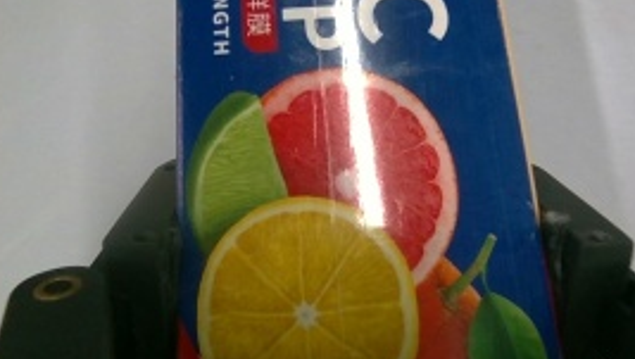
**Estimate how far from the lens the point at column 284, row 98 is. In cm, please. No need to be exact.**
8 centimeters

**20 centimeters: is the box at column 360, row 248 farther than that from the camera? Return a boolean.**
false

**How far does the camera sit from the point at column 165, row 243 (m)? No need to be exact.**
0.07 meters

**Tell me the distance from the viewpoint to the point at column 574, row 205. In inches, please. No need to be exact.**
3 inches

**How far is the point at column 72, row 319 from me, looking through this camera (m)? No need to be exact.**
0.06 meters

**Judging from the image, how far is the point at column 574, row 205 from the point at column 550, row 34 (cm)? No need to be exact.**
10 centimeters

